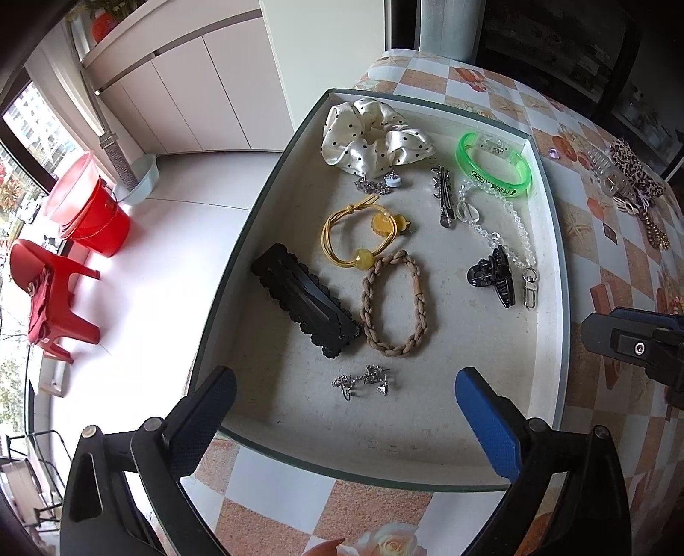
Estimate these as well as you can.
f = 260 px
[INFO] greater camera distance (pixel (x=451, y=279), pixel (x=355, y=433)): pixel (x=451, y=279)
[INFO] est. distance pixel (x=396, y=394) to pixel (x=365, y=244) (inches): 4
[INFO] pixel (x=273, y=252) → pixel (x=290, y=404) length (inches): 4
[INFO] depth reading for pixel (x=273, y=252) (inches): 6
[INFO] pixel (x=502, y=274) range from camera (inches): 6
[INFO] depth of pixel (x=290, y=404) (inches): 6
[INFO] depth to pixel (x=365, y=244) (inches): 7
